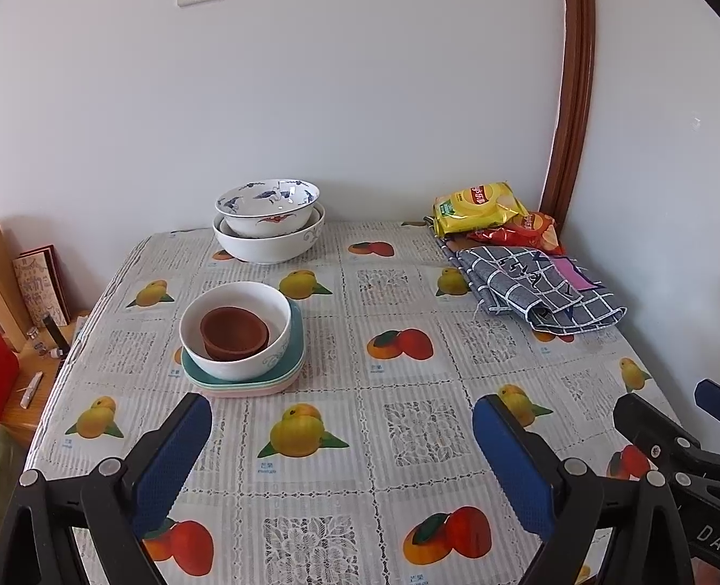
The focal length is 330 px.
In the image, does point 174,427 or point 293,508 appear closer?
point 174,427

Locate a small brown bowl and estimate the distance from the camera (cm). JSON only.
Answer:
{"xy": [234, 331], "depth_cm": 33.7}

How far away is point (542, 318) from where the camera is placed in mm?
435

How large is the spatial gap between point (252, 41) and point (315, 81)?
0.488 ft

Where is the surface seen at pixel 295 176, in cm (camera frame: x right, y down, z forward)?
(-12.7, -23.4, 63.2)

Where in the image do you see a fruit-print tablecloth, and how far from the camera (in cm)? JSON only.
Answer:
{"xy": [402, 415], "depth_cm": 33.0}

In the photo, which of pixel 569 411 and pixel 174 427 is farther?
pixel 569 411

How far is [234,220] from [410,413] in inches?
14.93

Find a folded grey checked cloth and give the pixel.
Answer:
(536, 286)

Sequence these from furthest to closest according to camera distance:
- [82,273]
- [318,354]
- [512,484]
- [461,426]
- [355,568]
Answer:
[82,273] → [318,354] → [461,426] → [355,568] → [512,484]

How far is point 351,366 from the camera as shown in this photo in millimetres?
382

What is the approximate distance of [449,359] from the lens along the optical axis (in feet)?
1.308

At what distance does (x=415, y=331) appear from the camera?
0.434m

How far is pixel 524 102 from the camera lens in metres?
0.602

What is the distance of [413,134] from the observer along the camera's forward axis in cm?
62.3

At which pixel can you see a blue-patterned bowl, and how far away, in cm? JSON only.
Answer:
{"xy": [267, 205], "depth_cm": 60.7}

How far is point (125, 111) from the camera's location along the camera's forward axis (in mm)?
471

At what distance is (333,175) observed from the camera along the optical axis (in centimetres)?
64.5

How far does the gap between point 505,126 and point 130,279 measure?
836 mm

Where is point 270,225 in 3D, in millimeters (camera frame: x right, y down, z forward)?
(-135, -104, 487)

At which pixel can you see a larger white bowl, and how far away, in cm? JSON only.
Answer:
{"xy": [267, 247], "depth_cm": 48.7}

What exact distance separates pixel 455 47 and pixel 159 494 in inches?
29.98
